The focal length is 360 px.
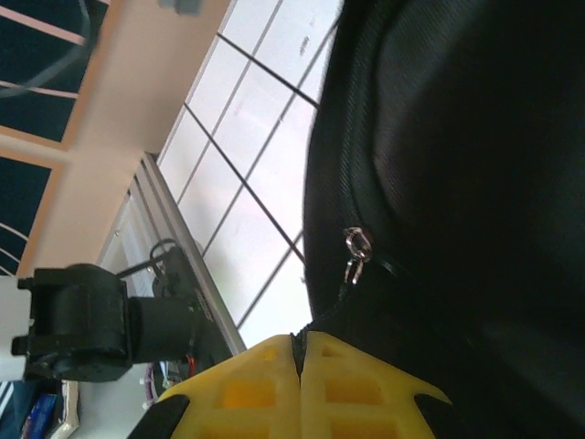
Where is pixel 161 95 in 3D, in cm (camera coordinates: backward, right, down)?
(-52.6, -19.2, -18.7)

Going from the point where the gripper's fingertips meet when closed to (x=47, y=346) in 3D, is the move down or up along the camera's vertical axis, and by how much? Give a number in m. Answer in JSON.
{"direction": "down", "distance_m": 0.053}

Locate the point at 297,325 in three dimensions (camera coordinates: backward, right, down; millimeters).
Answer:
(-277, 4, 78)

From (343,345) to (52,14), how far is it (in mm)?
519

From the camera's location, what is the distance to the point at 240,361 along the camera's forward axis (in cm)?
7.5

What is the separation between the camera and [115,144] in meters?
0.540

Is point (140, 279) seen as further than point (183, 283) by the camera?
Yes

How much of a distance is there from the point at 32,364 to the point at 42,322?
29 mm

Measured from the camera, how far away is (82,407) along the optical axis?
57.5 cm

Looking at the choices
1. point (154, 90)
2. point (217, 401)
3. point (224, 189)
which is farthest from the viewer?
point (154, 90)

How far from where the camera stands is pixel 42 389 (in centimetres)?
63.0

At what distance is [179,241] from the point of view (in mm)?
430

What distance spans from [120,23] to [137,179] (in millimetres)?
221

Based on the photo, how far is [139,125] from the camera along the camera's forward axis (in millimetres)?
539

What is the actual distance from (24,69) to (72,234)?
26.2 centimetres

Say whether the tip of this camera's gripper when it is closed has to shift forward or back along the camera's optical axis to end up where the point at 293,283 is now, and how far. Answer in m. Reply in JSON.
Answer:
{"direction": "forward", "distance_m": 0.194}

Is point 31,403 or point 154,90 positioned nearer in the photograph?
point 154,90

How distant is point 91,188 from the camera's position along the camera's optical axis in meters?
0.564

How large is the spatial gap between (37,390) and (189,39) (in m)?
0.642

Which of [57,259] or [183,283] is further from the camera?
[57,259]

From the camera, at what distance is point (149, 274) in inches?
18.71

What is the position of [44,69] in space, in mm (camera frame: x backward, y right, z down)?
(-444, -308, -190)

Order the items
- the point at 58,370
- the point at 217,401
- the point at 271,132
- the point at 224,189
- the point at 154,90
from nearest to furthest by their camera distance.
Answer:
the point at 217,401, the point at 58,370, the point at 271,132, the point at 224,189, the point at 154,90

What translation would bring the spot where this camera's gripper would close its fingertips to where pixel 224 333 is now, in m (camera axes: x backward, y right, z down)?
(-0.244, -0.065, 0.068)

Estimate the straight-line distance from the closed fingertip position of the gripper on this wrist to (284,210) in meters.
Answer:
0.222

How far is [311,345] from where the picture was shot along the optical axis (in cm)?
8.3

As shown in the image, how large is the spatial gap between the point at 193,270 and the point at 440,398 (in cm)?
35.9
